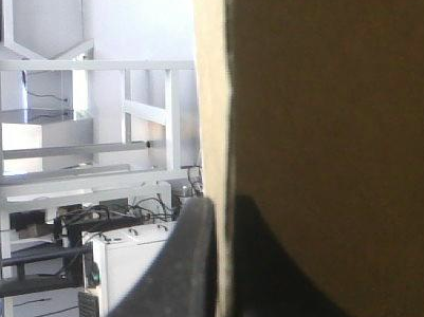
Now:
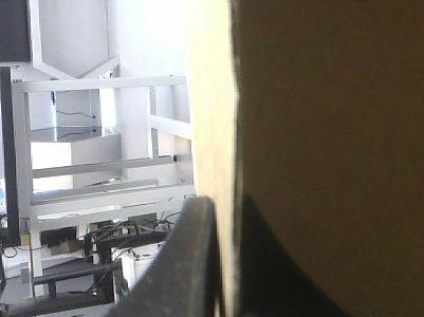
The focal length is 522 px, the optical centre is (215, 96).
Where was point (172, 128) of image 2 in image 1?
[147, 113]
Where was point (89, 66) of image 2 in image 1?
[62, 47]
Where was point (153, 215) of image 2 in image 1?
[125, 200]
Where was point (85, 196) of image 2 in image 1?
[55, 178]
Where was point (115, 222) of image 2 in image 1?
[86, 206]
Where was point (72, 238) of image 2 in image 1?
[40, 222]
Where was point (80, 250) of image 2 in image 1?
[49, 235]
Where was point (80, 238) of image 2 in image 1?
[49, 221]
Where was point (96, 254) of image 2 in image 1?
[66, 237]
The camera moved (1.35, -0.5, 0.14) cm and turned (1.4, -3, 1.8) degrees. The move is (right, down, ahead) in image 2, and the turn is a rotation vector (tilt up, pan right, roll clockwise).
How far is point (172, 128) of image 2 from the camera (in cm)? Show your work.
In image 1: (147, 113)
Lens distortion: small
Without the rotation = (147, 113) rotated by (-1.4, 3, -1.8) degrees = (175, 127)
Shift in x = 175 - 172 = 3 px, too small to triangulate
Estimated depth ≈ 309.4 cm
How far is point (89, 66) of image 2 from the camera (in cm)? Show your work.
In image 1: (62, 47)
Lens distortion: small
Without the rotation = (62, 47) rotated by (-1.4, 3, -1.8) degrees = (90, 65)
Shift in x = 90 - 89 = 1 px, too small to triangulate
Estimated depth ≈ 435.1 cm
